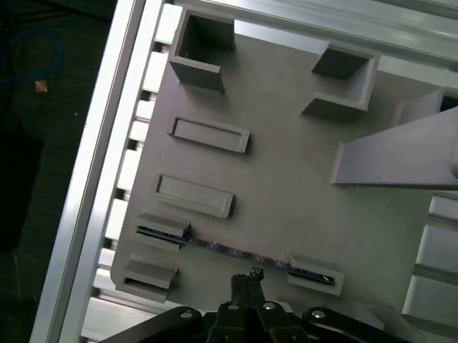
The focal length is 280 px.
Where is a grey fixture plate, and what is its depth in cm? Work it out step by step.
Location: (288, 209)
Endpoints: (141, 152), (423, 222)
Span in the image = √((423 − 141)² + (222 − 152)²) = 291 px
Physical span ≈ 21.6 cm
Distance = focal length × physical span ÷ span in the image = 280 × 21.6 ÷ 291 = 20.8 cm
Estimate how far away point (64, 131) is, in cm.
103.7
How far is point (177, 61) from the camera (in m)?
0.175
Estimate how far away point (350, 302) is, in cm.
20.7
